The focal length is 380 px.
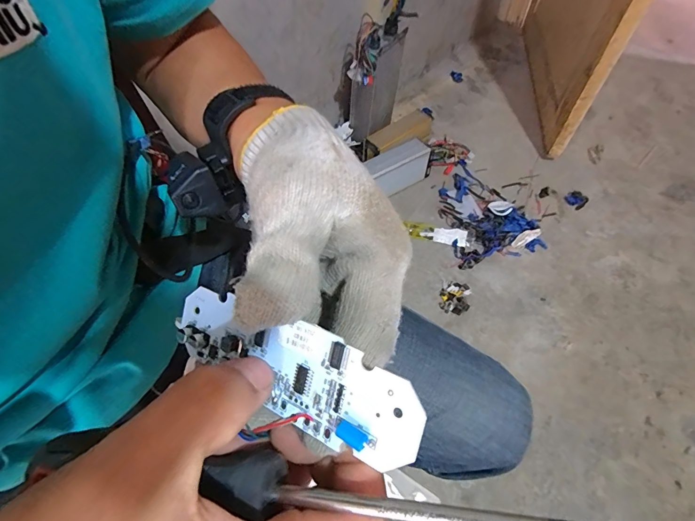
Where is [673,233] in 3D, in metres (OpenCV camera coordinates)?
(0.889, -0.072, 1.025)

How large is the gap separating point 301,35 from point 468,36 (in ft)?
3.213

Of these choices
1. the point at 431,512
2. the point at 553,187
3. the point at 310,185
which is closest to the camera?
the point at 431,512

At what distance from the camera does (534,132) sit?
4.011ft

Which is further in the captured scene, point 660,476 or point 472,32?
point 472,32

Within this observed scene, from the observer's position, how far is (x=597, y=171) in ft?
3.798

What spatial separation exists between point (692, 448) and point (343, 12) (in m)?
1.169

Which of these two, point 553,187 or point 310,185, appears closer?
point 310,185

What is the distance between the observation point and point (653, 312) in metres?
0.909

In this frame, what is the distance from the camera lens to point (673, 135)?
50.14 inches

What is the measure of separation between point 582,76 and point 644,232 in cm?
45.8

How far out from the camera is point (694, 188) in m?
1.147

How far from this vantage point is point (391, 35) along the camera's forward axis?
0.936 metres

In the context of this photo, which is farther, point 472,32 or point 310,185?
point 472,32

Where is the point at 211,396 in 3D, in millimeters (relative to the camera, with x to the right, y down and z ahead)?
(-39, 39, 108)

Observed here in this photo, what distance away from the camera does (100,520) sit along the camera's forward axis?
8.7 cm

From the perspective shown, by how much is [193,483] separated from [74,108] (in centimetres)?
20.7

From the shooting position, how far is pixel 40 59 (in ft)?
0.592

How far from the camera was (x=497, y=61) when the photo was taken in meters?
1.417

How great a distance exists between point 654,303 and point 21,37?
1.182 m

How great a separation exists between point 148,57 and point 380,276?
0.267 metres

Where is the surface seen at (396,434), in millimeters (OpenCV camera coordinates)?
(15, 53, 115)

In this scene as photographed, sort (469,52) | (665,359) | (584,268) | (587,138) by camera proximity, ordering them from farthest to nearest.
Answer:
(469,52), (587,138), (584,268), (665,359)
